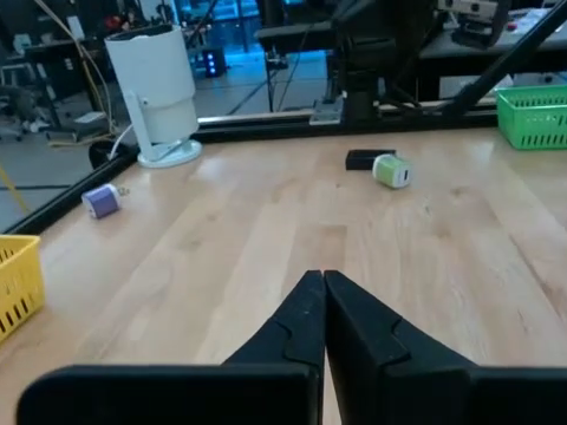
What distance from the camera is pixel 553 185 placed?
1.300ft

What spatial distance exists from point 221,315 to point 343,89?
18.01 inches

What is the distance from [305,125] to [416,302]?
41.8 centimetres

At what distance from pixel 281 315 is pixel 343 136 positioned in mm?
563

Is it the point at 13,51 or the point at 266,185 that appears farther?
the point at 13,51

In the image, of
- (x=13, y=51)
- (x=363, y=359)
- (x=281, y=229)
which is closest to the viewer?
(x=363, y=359)

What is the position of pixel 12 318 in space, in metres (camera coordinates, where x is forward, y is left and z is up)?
(0.289, 0.207, -0.081)

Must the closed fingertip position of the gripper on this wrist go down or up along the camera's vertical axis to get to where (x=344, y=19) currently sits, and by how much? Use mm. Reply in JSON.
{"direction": "up", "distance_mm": 166}

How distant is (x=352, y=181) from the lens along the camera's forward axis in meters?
0.462

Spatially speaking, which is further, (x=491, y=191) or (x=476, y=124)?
(x=476, y=124)

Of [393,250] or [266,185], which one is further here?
[266,185]

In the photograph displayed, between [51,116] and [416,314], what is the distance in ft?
14.232

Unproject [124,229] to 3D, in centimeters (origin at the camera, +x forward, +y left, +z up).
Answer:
(42.3, 17.6, -1.9)

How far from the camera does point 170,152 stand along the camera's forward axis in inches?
23.67

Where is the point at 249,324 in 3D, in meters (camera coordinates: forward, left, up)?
(0.273, 0.024, -0.080)

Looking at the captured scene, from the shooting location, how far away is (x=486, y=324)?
0.813ft

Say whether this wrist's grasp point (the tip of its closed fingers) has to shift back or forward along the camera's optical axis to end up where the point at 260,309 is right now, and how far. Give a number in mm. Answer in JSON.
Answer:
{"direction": "forward", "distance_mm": 176}

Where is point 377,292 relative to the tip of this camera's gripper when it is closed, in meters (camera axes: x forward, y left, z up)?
(0.177, -0.060, -0.040)

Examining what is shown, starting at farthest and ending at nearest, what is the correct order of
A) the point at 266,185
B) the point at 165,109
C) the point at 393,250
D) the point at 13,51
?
the point at 13,51
the point at 165,109
the point at 266,185
the point at 393,250

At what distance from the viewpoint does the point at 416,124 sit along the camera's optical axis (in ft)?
1.946

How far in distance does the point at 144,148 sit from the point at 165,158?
0.112 ft

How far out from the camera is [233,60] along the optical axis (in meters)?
4.837

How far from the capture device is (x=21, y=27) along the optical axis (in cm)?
348.4

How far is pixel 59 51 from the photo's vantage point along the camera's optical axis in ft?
11.860

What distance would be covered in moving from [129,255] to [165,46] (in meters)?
0.309

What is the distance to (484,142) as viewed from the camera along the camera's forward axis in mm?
522

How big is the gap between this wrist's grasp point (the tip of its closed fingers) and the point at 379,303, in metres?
0.029
